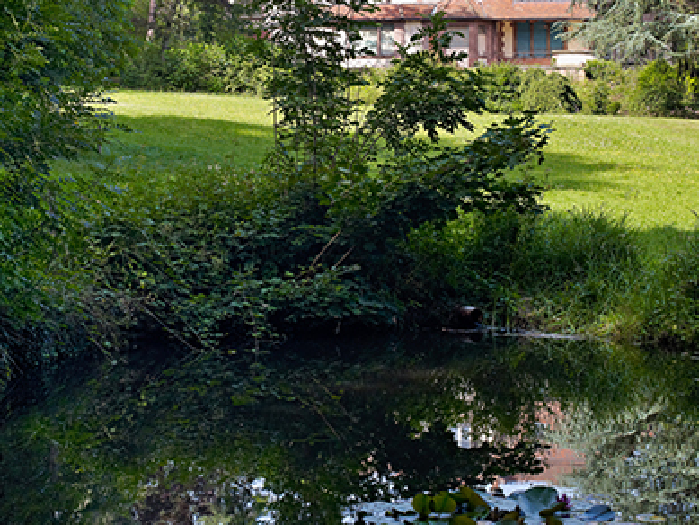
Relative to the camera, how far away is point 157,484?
5.80 metres

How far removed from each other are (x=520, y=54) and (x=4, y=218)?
126 ft

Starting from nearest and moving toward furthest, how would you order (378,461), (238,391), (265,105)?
1. (378,461)
2. (238,391)
3. (265,105)

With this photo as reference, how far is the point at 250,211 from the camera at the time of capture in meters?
10.1

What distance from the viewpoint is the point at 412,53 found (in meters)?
10.2

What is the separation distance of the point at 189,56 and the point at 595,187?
15.5 meters

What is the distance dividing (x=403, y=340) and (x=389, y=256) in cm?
77

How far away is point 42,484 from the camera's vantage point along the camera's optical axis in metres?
5.81

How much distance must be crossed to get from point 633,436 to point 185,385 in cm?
316

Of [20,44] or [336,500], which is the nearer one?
[336,500]

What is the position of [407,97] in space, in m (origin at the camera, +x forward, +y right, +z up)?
(9.96, 0.52, 1.49)

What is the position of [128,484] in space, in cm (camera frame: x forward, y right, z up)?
(580, -116, -115)

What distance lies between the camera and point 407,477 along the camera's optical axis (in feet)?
19.5

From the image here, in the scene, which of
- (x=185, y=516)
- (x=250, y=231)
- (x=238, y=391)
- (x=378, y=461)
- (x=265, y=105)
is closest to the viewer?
(x=185, y=516)

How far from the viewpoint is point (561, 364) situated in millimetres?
8980

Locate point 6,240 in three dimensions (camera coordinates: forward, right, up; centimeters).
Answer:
(722, -229, 14)

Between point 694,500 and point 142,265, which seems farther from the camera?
point 142,265

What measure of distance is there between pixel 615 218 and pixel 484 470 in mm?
6832

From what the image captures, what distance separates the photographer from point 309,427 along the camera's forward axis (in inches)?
277

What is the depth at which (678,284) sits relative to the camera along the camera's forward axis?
31.7ft

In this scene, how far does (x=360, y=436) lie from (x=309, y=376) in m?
1.73

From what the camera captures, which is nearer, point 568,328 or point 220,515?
point 220,515

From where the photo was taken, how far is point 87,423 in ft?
23.2
